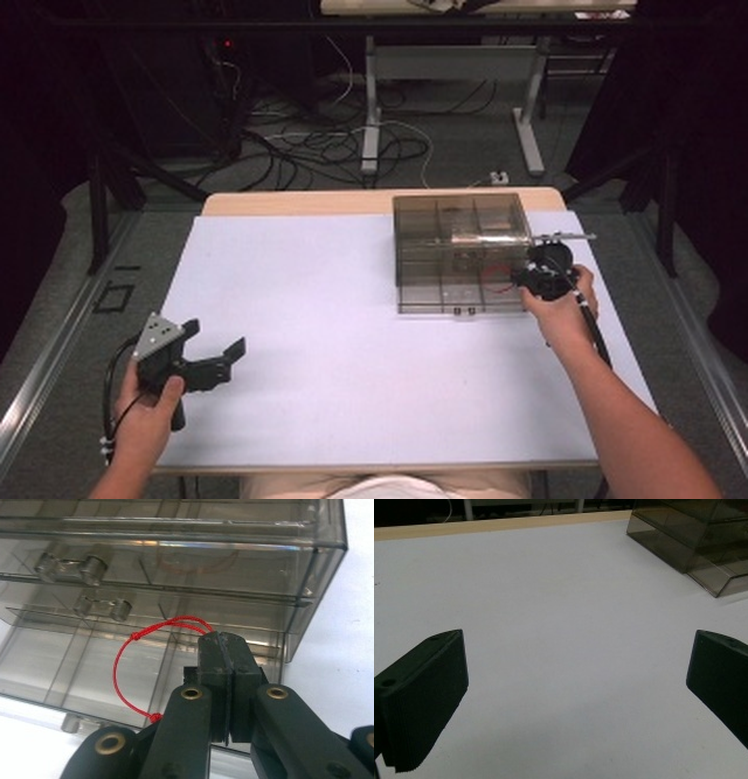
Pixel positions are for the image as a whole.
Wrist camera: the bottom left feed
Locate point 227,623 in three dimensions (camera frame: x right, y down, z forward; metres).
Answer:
(0.023, -0.009, 0.146)

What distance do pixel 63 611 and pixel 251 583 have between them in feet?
0.48

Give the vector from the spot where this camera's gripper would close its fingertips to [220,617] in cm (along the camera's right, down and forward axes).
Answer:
(0.5, -2.1, 3.0)

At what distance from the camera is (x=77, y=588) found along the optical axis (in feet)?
0.48

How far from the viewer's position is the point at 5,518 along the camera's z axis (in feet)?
0.41

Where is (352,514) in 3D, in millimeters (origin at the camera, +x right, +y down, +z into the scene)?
(153, -115, 227)

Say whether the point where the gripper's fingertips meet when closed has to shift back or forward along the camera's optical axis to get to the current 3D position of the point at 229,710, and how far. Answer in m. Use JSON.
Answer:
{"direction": "back", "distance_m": 0.032}

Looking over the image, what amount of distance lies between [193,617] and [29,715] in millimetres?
141

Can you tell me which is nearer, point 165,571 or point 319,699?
point 165,571

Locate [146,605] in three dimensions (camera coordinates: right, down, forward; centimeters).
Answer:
(-2.3, -1.9, 14.7)

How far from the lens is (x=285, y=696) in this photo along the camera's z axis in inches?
2.78

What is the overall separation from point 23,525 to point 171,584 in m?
0.07

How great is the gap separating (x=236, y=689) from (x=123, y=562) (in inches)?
3.16

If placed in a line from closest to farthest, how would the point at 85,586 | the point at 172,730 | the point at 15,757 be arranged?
the point at 172,730 < the point at 85,586 < the point at 15,757

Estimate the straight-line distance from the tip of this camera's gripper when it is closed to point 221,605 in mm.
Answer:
31

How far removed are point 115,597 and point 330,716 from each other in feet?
0.48

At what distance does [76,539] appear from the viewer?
0.11 meters

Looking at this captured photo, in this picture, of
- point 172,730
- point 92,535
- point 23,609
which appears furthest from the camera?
point 23,609

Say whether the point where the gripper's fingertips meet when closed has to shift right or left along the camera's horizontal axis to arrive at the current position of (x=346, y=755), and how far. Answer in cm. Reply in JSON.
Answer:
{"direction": "right", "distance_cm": 1.9}

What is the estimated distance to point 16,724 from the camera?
184 millimetres

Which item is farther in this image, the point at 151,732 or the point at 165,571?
the point at 165,571

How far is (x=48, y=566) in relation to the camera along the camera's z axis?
12.7 centimetres

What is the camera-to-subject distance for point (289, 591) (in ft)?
0.36

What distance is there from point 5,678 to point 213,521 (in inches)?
7.96

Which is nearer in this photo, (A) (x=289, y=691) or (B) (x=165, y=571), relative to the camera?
(A) (x=289, y=691)

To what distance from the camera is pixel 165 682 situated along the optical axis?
0.585 feet

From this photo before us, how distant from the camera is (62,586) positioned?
0.15m
